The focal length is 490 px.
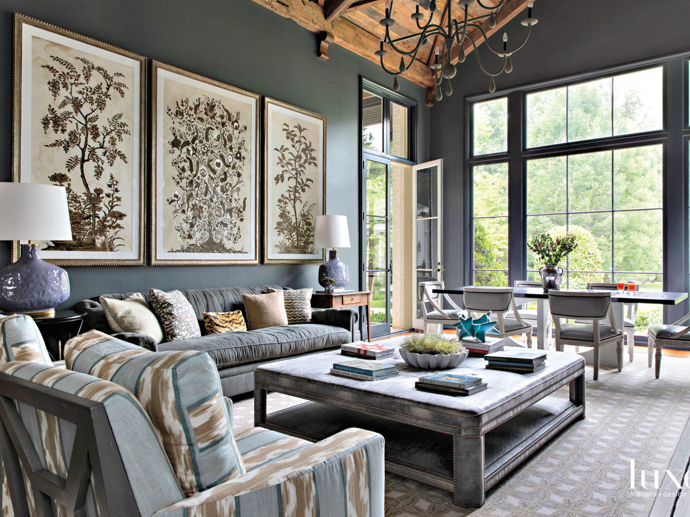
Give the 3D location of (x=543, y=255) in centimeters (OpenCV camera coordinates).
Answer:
(194, -3, 486)

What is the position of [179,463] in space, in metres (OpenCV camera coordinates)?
(-0.35, 0.43, 1.03)

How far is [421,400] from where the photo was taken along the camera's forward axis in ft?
6.81

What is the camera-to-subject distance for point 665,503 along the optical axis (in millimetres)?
2052

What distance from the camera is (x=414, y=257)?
7105 mm

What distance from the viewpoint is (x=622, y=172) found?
243 inches

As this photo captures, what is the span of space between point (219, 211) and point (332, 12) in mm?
2716

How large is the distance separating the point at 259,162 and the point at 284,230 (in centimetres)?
74

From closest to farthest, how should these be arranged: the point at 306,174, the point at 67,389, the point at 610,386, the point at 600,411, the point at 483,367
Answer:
1. the point at 67,389
2. the point at 483,367
3. the point at 600,411
4. the point at 610,386
5. the point at 306,174

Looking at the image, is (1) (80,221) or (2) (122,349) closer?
(2) (122,349)

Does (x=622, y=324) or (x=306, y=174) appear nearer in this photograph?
(x=622, y=324)

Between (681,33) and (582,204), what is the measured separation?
7.10 feet

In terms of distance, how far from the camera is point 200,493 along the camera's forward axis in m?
1.03

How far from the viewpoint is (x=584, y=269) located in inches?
251

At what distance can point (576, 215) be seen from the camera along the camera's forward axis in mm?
6432

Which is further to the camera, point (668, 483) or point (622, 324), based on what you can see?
point (622, 324)

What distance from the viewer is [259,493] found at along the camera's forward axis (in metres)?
1.07

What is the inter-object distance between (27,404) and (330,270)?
418 cm

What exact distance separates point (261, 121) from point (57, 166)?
202 cm

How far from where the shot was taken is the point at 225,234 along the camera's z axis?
4.49m

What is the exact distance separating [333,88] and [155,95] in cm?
245

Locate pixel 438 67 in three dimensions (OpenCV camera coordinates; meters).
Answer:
(0.66, -1.35, 3.47)

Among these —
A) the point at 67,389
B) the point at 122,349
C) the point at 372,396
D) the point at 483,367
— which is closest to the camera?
the point at 67,389
